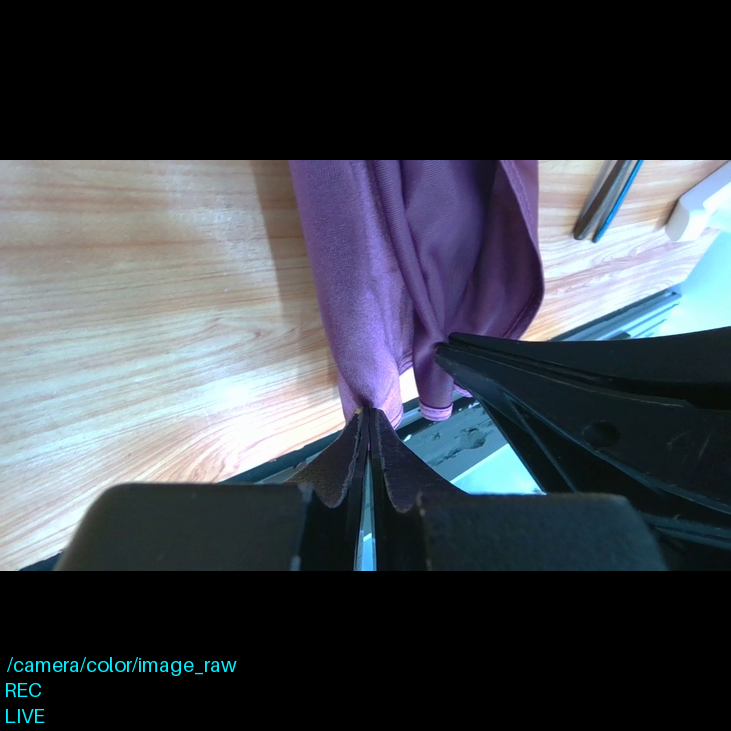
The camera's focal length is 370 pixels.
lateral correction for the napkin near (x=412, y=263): Right
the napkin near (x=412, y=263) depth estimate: 14 cm
